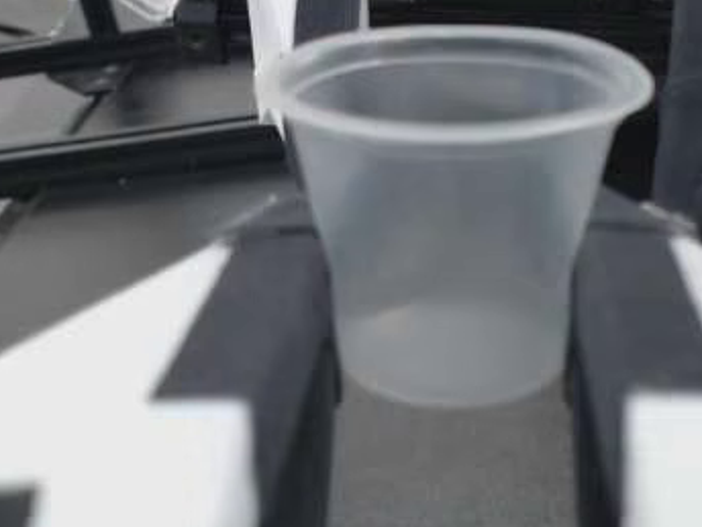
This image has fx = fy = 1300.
Who is nearer to the camera, the point at 549,442 or the point at 13,201? Answer: point at 549,442
Is the point at 82,297 or the point at 400,454 the nearer one? Answer: point at 400,454
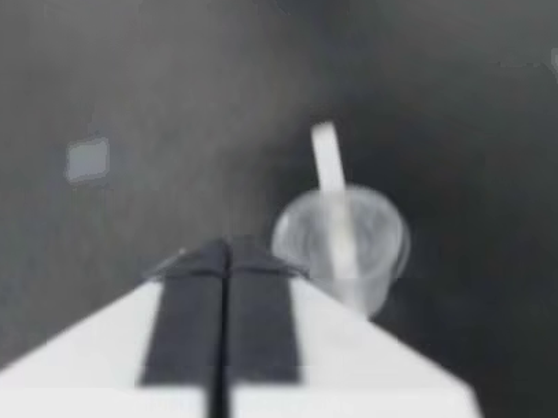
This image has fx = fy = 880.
Who is nearer to the camera, the point at 543,348 or the point at 314,174? Answer: point at 543,348
Is the point at 291,228 or the point at 398,155 the nearer one? Answer: point at 291,228
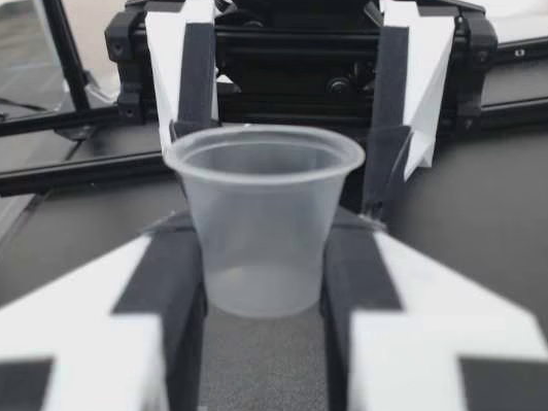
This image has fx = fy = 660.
Who is nearer to the camera, the point at 519,252 or the point at 454,155? Answer: point at 519,252
Is the point at 59,4 or the point at 97,200 the nearer one? Answer: point at 97,200
